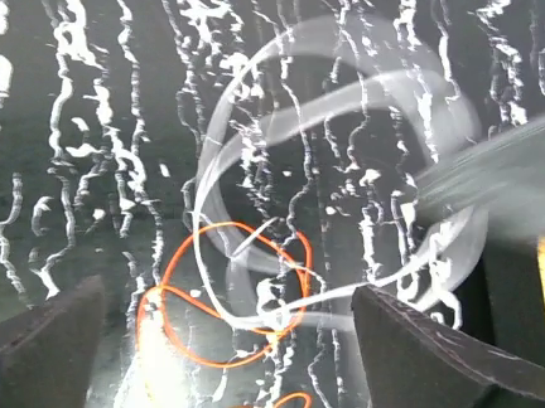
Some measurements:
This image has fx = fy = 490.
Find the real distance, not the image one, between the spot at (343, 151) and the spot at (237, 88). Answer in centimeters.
approx 10.7cm
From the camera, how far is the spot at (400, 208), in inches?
Looks like 17.7in.
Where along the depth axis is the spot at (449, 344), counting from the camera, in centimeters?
10.5cm, roughly.
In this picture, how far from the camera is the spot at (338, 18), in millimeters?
That's 470mm.
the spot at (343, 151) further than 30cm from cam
Yes
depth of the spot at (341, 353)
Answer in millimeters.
Depth: 394mm.
